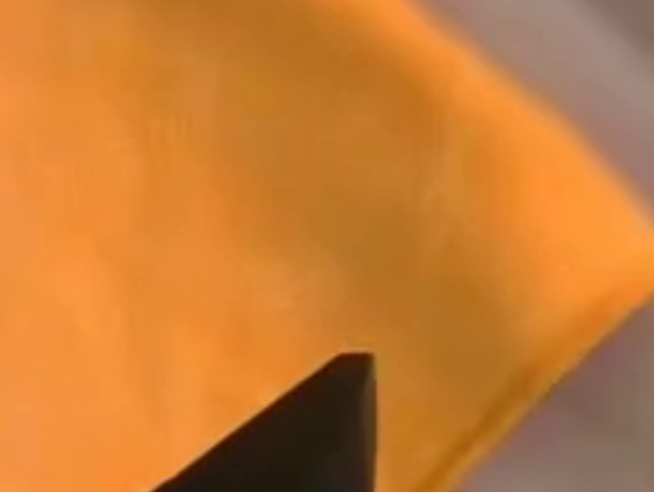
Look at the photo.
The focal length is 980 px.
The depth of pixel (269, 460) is 7.8 cm.
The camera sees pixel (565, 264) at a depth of 18.1 cm.
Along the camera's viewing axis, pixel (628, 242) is 17.8 cm out.
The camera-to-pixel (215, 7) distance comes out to 20.4 cm.
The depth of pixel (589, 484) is 18.4 cm.
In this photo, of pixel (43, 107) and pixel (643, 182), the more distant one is pixel (43, 107).
